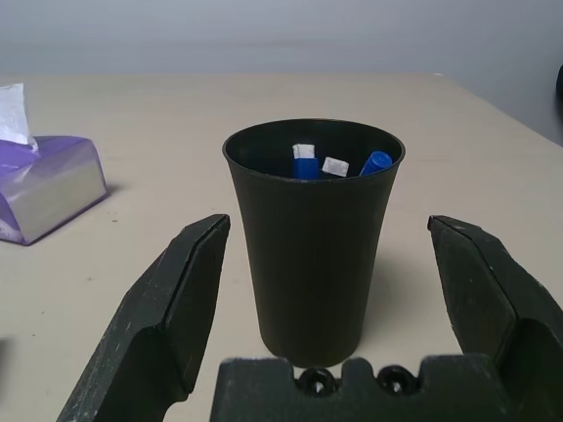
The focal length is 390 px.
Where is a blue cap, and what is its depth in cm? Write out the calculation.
Pixel: (379, 160)
Edge pixels: (364, 165), (390, 157)
Size in the image = sqrt((390 - 364)^2 + (165 - 157)^2) = 27 px
Physical size: about 1.1 cm
Distance from the camera = focal length * physical size / size in the image = 390 * 1.1 / 27 = 15.9 cm
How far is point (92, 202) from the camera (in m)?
0.373
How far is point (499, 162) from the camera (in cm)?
45.9
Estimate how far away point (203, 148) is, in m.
0.512
